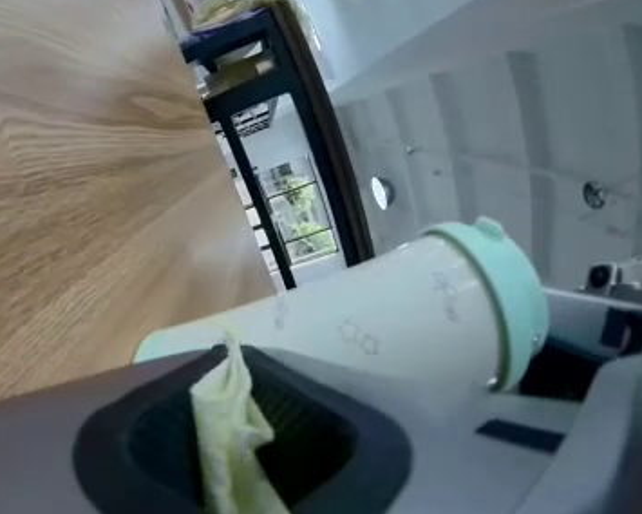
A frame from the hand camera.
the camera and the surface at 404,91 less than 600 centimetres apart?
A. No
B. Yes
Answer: B. Yes
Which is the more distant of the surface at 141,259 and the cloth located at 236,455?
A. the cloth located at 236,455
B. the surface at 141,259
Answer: B. the surface at 141,259
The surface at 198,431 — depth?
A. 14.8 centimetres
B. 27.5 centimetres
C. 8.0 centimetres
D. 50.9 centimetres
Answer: C. 8.0 centimetres
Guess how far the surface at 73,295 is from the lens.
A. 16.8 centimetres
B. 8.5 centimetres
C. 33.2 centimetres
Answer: B. 8.5 centimetres
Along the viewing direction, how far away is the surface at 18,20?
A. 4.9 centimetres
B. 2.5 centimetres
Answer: A. 4.9 centimetres
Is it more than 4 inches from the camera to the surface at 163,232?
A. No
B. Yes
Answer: B. Yes
